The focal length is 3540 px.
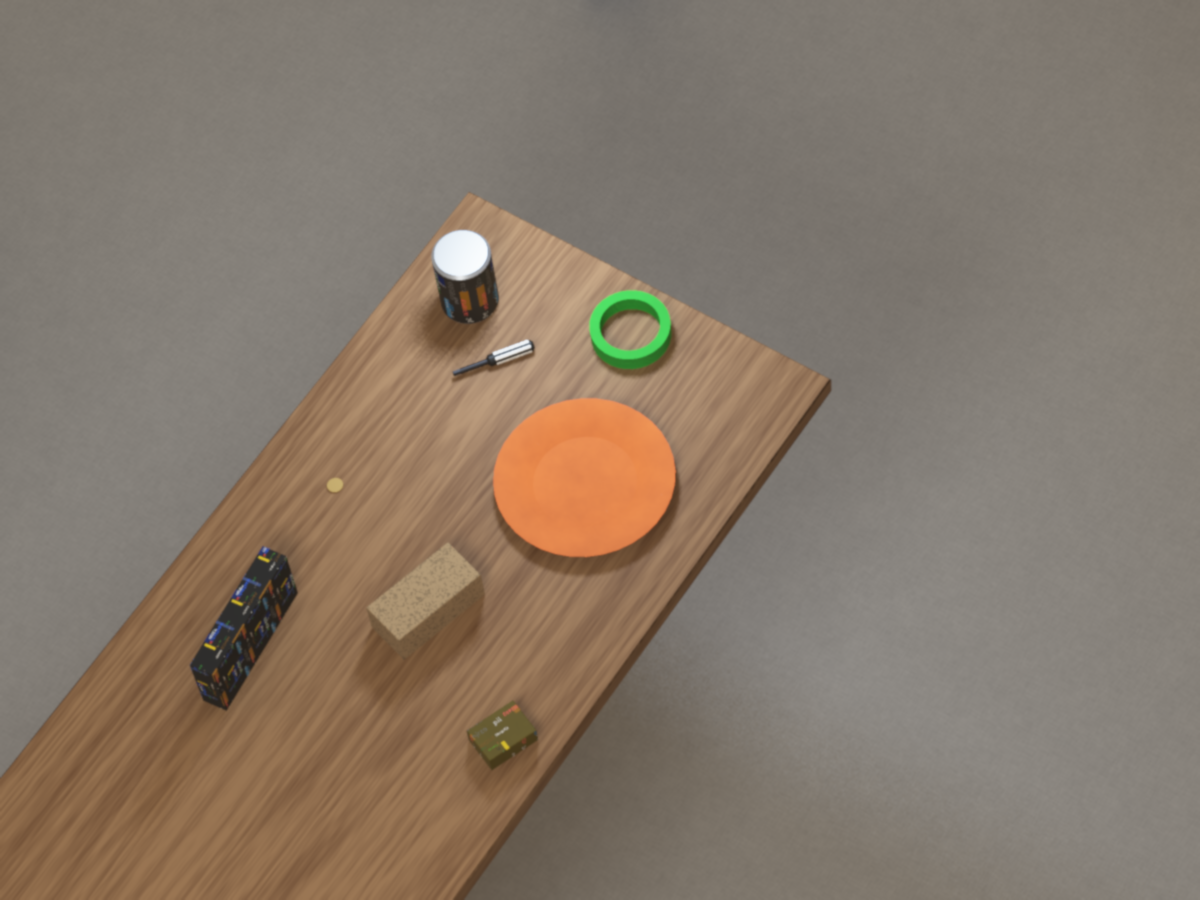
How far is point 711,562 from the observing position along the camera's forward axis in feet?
17.516

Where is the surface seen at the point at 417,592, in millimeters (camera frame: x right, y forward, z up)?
(-217, 4212, -169)

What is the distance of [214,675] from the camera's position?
13.551ft

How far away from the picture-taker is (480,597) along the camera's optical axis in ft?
13.969

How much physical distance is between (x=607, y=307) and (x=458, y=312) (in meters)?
0.187

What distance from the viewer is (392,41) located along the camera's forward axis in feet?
19.286

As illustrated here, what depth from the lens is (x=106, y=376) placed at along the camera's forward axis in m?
5.588

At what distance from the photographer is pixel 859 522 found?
5354 mm

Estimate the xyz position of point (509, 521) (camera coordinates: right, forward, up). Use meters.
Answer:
(-0.110, 4.291, -0.087)

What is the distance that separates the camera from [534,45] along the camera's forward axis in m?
5.852

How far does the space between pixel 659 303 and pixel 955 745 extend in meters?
1.053

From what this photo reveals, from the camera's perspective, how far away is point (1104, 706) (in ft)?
16.962

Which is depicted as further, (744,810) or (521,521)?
(744,810)

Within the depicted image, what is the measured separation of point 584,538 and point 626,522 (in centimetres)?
5.5

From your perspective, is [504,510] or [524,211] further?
[524,211]

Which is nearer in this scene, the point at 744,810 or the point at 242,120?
the point at 744,810

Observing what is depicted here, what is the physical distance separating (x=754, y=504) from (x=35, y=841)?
1.576 metres
